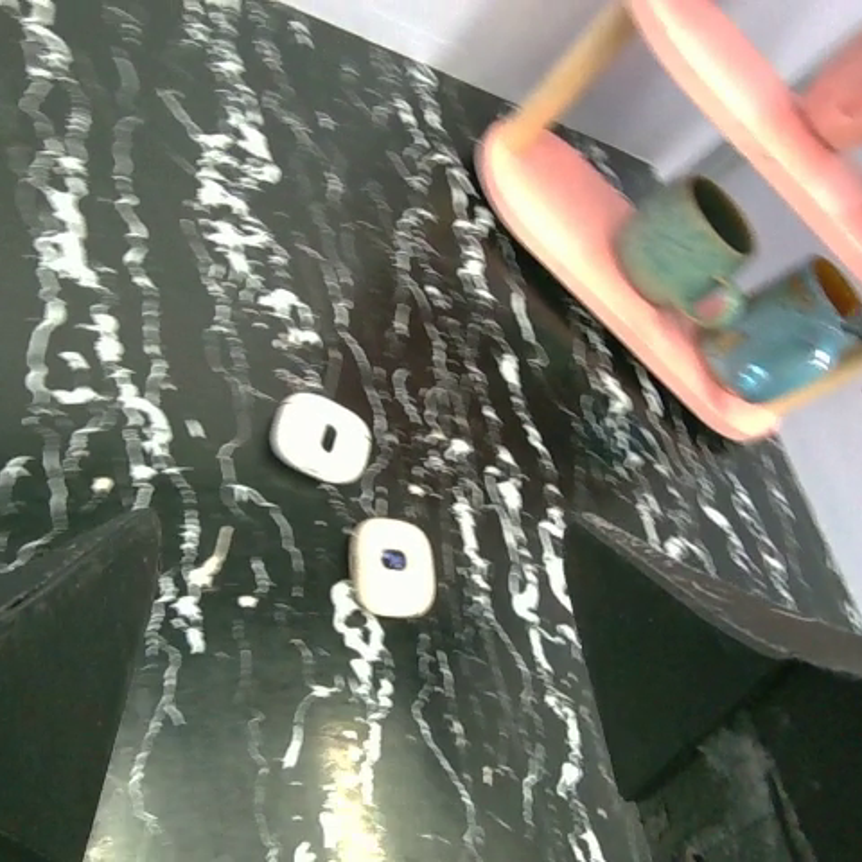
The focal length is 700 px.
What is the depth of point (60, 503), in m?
0.320
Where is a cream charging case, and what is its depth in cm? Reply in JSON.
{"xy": [320, 439], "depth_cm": 38.4}
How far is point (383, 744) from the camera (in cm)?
35.4
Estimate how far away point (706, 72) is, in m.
0.484
